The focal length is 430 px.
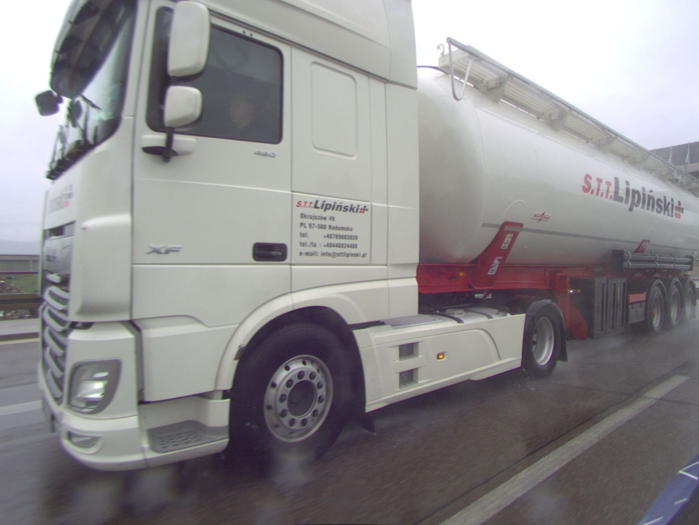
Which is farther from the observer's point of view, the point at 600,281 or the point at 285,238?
the point at 600,281

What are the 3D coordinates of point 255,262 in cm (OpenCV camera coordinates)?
(-62, 0, 286)

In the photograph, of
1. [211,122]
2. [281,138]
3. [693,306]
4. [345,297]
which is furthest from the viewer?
[693,306]

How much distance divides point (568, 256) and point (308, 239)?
212 inches

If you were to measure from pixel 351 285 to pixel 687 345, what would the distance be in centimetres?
706

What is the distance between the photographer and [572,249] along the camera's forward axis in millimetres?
6731

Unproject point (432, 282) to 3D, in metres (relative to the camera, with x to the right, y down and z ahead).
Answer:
(0.93, 0.22, 4.91)

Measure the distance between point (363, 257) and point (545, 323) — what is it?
3665mm

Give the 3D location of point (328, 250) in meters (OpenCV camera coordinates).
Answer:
(-0.16, -0.08, 3.20)

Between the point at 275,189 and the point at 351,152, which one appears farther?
the point at 351,152

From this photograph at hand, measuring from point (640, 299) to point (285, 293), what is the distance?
7.61 meters

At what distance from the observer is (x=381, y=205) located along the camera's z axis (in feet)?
12.0

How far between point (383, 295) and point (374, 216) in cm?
63

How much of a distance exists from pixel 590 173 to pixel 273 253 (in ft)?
17.8

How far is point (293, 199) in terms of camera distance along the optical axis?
3.04 m

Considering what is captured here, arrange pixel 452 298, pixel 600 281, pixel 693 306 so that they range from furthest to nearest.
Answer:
pixel 693 306 > pixel 600 281 > pixel 452 298

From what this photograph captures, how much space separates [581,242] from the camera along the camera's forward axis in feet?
22.0

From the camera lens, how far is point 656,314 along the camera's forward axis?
8.05m

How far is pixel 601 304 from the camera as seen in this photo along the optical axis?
667cm

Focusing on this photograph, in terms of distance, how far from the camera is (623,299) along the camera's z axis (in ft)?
23.8

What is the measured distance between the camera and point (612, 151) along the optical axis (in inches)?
318

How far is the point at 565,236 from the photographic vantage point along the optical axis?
6.30m
